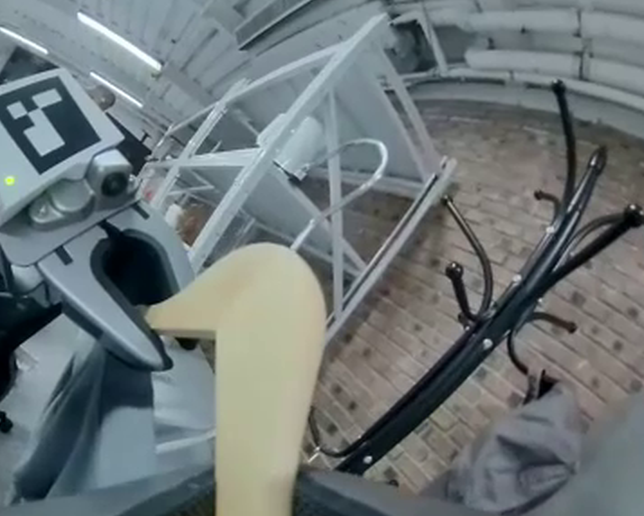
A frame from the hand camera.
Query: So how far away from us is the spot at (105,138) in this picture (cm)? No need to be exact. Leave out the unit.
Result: 13
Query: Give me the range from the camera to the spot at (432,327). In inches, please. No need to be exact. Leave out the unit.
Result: 36
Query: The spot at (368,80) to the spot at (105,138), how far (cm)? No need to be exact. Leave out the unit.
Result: 85
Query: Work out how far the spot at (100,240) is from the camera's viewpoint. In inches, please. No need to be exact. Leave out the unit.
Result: 5
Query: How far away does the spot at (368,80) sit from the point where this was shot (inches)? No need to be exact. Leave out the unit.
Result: 31
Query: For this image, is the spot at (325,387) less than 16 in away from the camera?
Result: No.
